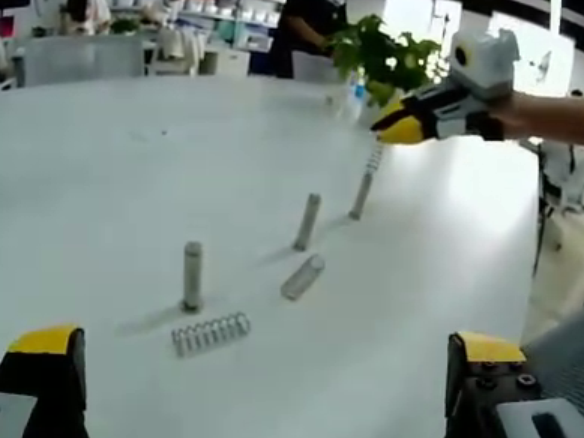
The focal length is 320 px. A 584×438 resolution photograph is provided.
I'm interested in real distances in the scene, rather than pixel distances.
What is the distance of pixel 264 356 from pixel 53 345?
146 mm

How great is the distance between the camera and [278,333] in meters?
0.220

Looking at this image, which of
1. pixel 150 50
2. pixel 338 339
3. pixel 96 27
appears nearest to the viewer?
pixel 338 339

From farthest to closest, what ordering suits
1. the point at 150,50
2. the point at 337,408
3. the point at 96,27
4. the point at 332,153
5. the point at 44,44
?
the point at 150,50
the point at 96,27
the point at 44,44
the point at 332,153
the point at 337,408

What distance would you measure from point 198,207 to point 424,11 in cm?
595.7

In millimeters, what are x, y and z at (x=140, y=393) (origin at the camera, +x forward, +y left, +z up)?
(153, 87, -106)

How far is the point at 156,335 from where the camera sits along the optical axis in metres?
0.193

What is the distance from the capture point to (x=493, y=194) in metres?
0.592

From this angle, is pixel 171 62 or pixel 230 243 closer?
pixel 230 243

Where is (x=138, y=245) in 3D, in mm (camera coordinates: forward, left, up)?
(263, 137, -26)

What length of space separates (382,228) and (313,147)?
26.7 centimetres

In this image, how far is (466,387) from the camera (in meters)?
0.072

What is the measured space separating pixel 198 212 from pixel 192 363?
0.601ft

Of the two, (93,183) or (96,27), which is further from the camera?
(96,27)

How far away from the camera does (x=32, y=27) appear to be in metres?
2.792

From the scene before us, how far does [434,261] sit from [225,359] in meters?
0.254

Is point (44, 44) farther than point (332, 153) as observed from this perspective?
Yes

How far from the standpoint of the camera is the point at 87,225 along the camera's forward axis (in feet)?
0.868

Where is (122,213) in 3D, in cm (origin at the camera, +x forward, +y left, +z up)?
(29.5, 17.4, 0.2)

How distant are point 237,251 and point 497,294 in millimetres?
289

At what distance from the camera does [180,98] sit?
75.6cm

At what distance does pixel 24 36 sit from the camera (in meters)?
2.769

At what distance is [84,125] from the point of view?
0.483 m
